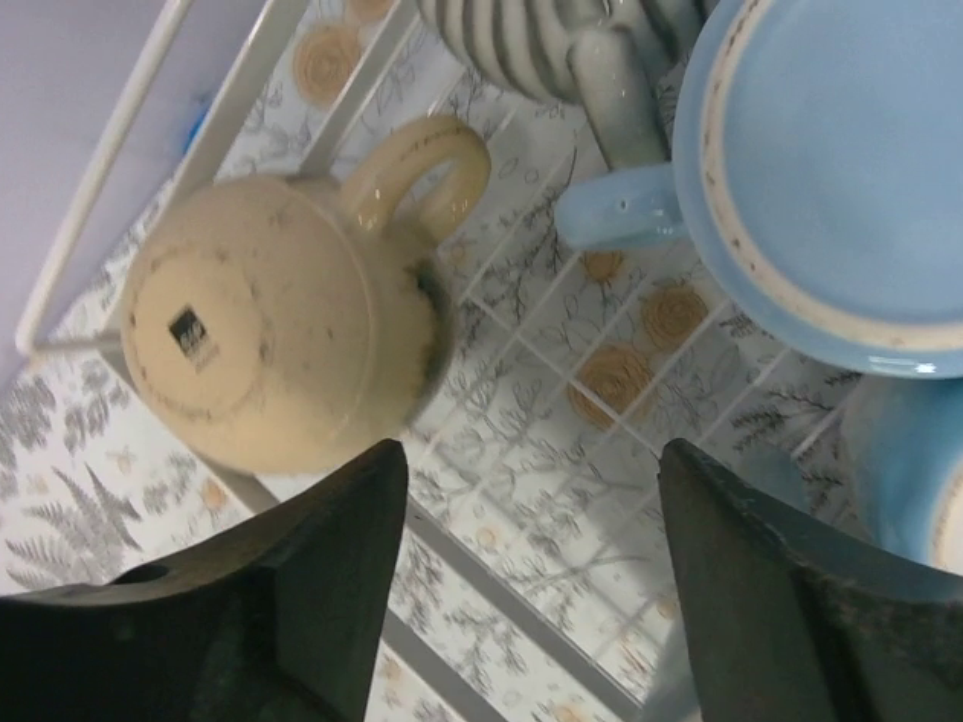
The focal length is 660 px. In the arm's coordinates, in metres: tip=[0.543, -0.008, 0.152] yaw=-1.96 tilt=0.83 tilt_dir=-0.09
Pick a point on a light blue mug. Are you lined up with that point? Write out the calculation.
Light blue mug: pixel (936, 168)
Going straight down, the gripper lands at: (638, 385)
Offset right in the image ≈ 0.080 m
Offset up in the image ≈ 0.061 m
Image right, in the arm's axes = (cos(yaw), sin(yaw)) = (cos(-1.96), sin(-1.96)) = (-0.379, -0.925)
Image up, in the arm's axes = (-sin(yaw), cos(yaw)) = (0.925, -0.379)
Move = offset right × image right + offset up × image up = 0.080 × (-0.379, -0.925) + 0.061 × (0.925, -0.379) = (0.026, -0.097) m
Target = tip + move = (0.543, -0.008) + (0.026, -0.097) = (0.569, -0.105) m
Length of the move = √(0.026² + (-0.097)²) = 0.100 m
Lined up (within 0.02 m)? 0.100 ≥ 0.02, so no
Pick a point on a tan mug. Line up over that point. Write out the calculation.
Tan mug: pixel (283, 339)
Going straight down, the gripper lands at: (638, 385)
Offset right in the image ≈ -0.075 m
Offset up in the image ≈ 0.025 m
Image right, in the arm's axes = (cos(yaw), sin(yaw)) = (cos(-1.96), sin(-1.96)) = (-0.379, -0.925)
Image up, in the arm's axes = (-sin(yaw), cos(yaw)) = (0.925, -0.379)
Move = offset right × image right + offset up × image up = -0.075 × (-0.379, -0.925) + 0.025 × (0.925, -0.379) = (0.052, 0.060) m
Target = tip + move = (0.543, -0.008) + (0.052, 0.060) = (0.595, 0.052) m
Length of the move = √(0.052² + 0.060²) = 0.079 m
Lined up before the move (within 0.02 m)? 0.079 ≥ 0.02, so no
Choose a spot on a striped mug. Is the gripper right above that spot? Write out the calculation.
Striped mug: pixel (531, 38)
Going straight down, the gripper lands at: (638, 385)
Offset right in the image ≈ -0.010 m
Offset up in the image ≈ 0.103 m
Image right, in the arm's axes = (cos(yaw), sin(yaw)) = (cos(-1.96), sin(-1.96)) = (-0.379, -0.925)
Image up, in the arm's axes = (-sin(yaw), cos(yaw)) = (0.925, -0.379)
Move = offset right × image right + offset up × image up = -0.010 × (-0.379, -0.925) + 0.103 × (0.925, -0.379) = (0.099, -0.030) m
Target = tip + move = (0.543, -0.008) + (0.099, -0.030) = (0.642, -0.038) m
Length of the move = √(0.099² + (-0.030)²) = 0.103 m
Lined up (within 0.02 m)? 0.103 ≥ 0.02, so no
